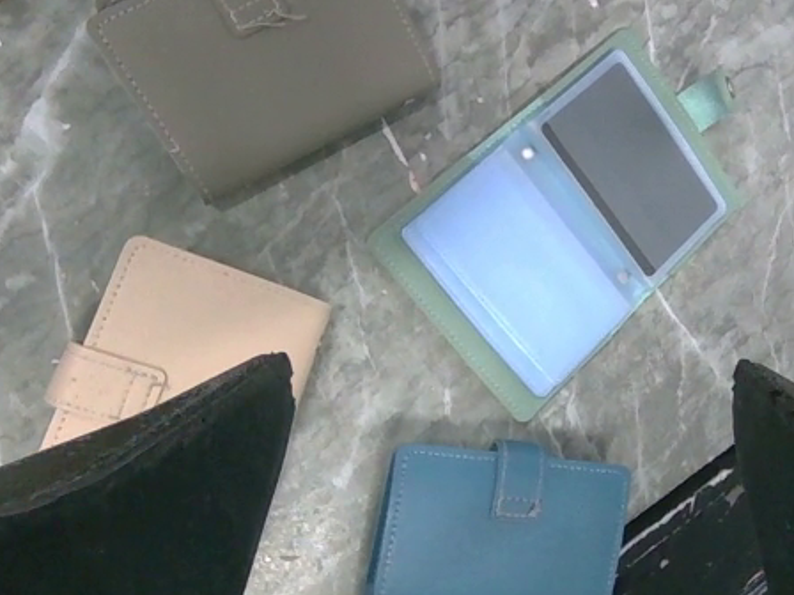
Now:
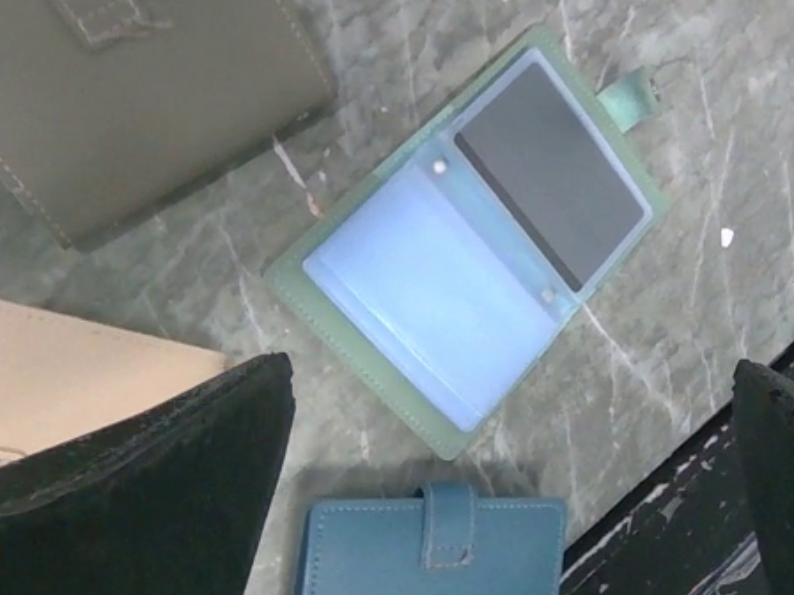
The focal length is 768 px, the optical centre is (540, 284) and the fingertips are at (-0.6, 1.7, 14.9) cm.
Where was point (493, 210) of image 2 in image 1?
[575, 196]
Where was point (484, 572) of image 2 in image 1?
[549, 527]
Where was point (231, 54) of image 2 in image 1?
[351, 44]
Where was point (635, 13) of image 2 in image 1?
[717, 21]
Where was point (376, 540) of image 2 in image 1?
[453, 486]
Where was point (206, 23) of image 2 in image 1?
[332, 18]
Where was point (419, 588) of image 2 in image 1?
[488, 535]
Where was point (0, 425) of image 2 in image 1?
[146, 346]
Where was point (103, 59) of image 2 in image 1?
[248, 44]
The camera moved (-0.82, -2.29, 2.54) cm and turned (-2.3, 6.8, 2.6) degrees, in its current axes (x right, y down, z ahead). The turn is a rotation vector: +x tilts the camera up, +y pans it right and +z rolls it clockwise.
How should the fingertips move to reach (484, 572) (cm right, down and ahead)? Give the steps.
In image 1: (549, 527)
Lens distortion: small
Without the rotation = (549, 527) rotated by (2.3, -6.8, -2.6) degrees = (468, 496)
Shift in y = 496 - 572 = -76 px
Pixels from centre = 496 - 284 = 212 px
Depth = (focal length * move down - pixels from centre * move ahead) / shift = (768 * (-2.29) - 212 * 2.54) / (-76) = (-1758.72 - 538.48) / (-76) = -2297.2 / (-76) = 30.2 cm
Right of the camera = (x - centre x) * depth / focal length = (484 - 540) * 30.2 / 768 = -2.2 cm
Down from the camera = (y - centre y) * depth / focal length = (572 - 284) * 30.2 / 768 = 11.3 cm
Offset = (right, down, depth) - fingertips = (-2.2, 11.3, 30.2) - (-0.6, 1.7, 14.9) = (-1.6, 9.6, 15.3) cm
Between the fingers? no
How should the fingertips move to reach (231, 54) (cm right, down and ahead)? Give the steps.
In image 1: (351, 44)
Lens distortion: small
Without the rotation = (351, 44) rotated by (2.3, -6.8, -2.6) degrees = (235, 11)
Shift in y = 11 - 54 = -43 px
Pixels from centre = 11 - 284 = -273 px
Depth = (focal length * move down - pixels from centre * move ahead) / shift = (768 * (-2.29) - (-273) * 2.54) / (-43) = (-1758.72 - (-693.42)) / (-43) = -1065.3 / (-43) = 24.8 cm
Right of the camera = (x - centre x) * depth / focal length = (231 - 540) * 24.8 / 768 = -10.0 cm
Down from the camera = (y - centre y) * depth / focal length = (54 - 284) * 24.8 / 768 = -7.4 cm
Offset = (right, down, depth) - fingertips = (-10.0, -7.4, 24.8) - (-0.6, 1.7, 14.9) = (-9.4, -9.1, 9.9) cm
Between the fingers? no
